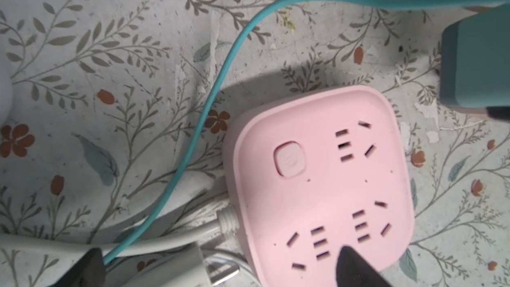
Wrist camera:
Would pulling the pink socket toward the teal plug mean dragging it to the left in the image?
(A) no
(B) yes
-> (A) no
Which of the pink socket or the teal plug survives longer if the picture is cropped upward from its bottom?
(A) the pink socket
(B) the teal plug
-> (B) the teal plug
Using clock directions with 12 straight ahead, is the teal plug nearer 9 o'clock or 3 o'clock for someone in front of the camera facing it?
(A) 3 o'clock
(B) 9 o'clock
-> (B) 9 o'clock
